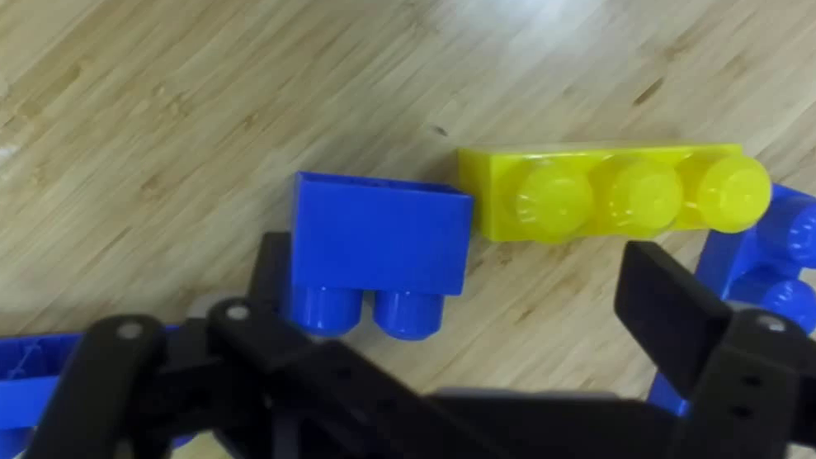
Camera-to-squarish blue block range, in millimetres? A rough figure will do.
216 millimetres
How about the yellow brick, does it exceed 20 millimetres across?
yes
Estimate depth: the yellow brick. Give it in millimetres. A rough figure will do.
204 millimetres
